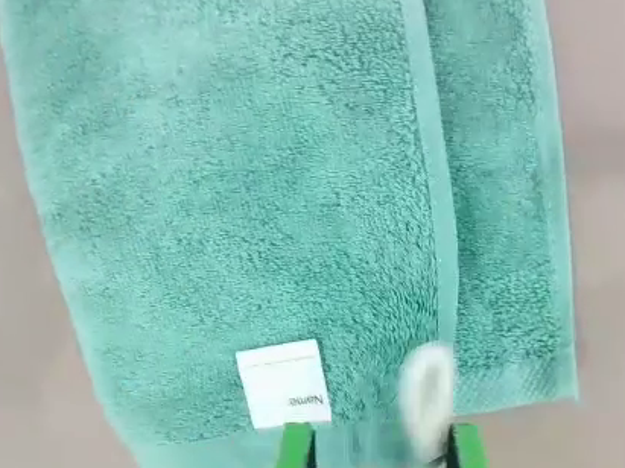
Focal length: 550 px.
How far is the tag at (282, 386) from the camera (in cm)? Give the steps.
Real span ~ 3.3 cm
Edge pixels: (245, 394), (325, 379)
Apparent span = sqrt((325 - 245)**2 + (394 - 379)**2) = 81 px
Distance from the camera = focal length * real span / apparent span = 550 * 3.3 / 81 = 22.4 cm
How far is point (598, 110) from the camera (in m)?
0.17
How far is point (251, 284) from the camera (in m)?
0.20
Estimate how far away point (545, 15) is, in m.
0.16
